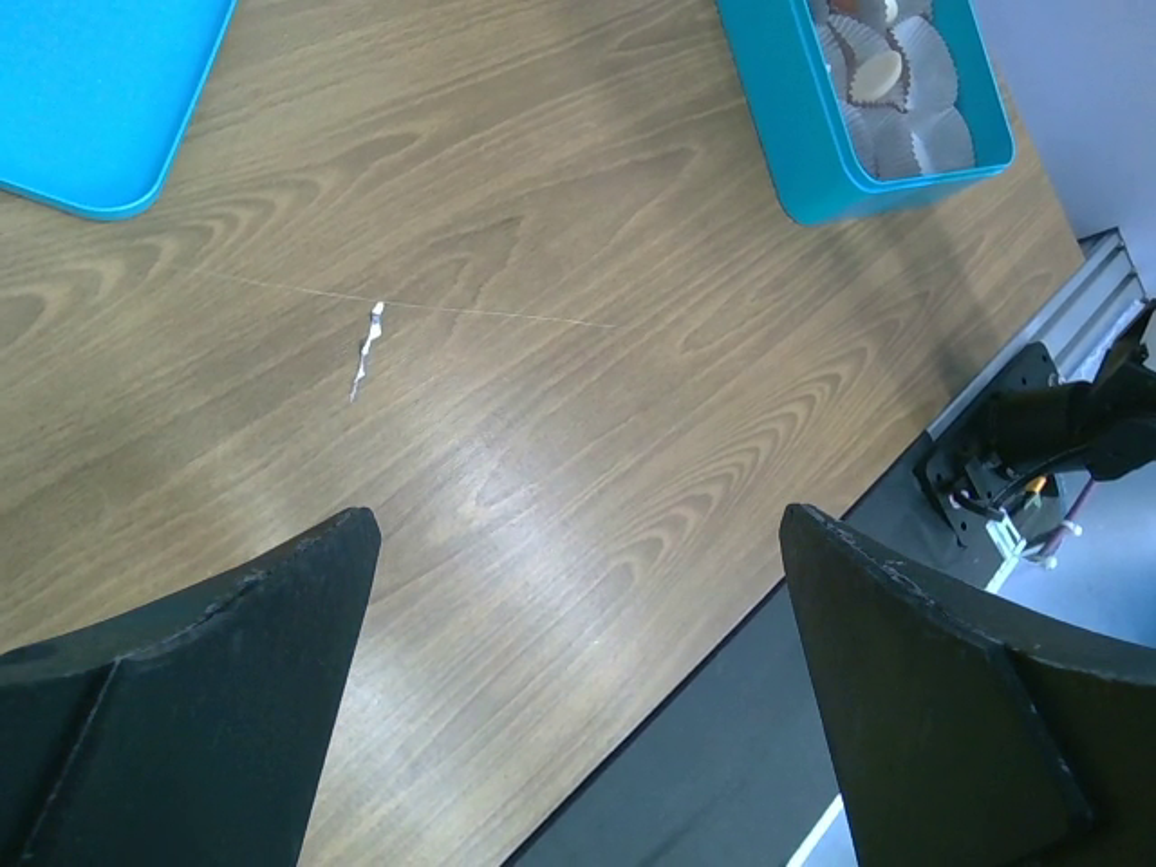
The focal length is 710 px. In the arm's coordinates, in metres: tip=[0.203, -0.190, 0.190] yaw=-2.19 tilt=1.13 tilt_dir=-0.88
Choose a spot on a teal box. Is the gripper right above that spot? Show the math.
Teal box: pixel (824, 185)
Spot straight below the gripper: (388, 548)
Gap right in the picture: about 0.242 m
Gap up in the picture: about 0.215 m
Picture right, in the arm's axes = (cos(yaw), sin(yaw)) = (cos(-2.19), sin(-2.19)) = (-0.580, -0.814)
Picture up, in the arm's axes = (-sin(yaw), cos(yaw)) = (0.814, -0.580)
Move = gap right * picture right + gap up * picture up = 0.242 * (-0.580, -0.814) + 0.215 * (0.814, -0.580) = (0.035, -0.322) m
Goal = tip + move = (0.203, -0.190) + (0.035, -0.322) = (0.238, -0.512) m
Length of the move = sqrt(0.035^2 + (-0.322)^2) = 0.324 m
Lined up (within 0.02 m)? 0.324 >= 0.02, so no
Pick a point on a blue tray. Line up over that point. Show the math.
Blue tray: pixel (102, 76)
Spot straight below the gripper: (388, 548)
Gap right in the picture: about -0.121 m
Gap up in the picture: about 0.184 m
Picture right, in the arm's axes = (cos(yaw), sin(yaw)) = (cos(-2.19), sin(-2.19)) = (-0.580, -0.814)
Picture up, in the arm's axes = (-sin(yaw), cos(yaw)) = (0.814, -0.580)
Move = gap right * picture right + gap up * picture up = -0.121 * (-0.580, -0.814) + 0.184 * (0.814, -0.580) = (0.220, -0.008) m
Goal = tip + move = (0.203, -0.190) + (0.220, -0.008) = (0.423, -0.198) m
Length of the move = sqrt(0.220^2 + (-0.008)^2) = 0.220 m
Lined up before the move (within 0.02 m)? 0.220 >= 0.02, so no
